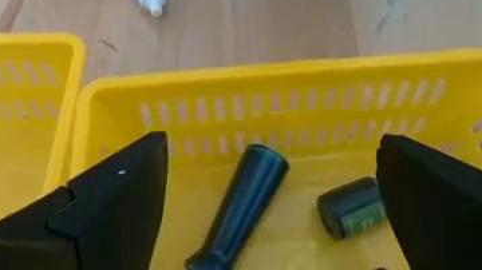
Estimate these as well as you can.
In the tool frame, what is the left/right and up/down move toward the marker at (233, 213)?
Left by 0.9 centimeters and down by 5.3 centimeters.

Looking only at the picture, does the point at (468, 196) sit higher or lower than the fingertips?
Lower.

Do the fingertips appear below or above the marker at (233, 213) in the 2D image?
Above.

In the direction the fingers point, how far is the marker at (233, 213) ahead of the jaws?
4.2 centimeters.

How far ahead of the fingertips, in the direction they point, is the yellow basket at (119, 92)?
4.2 centimeters.

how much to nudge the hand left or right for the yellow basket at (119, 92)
Left by 4.8 centimeters.

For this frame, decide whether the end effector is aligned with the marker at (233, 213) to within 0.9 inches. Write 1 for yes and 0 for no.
0

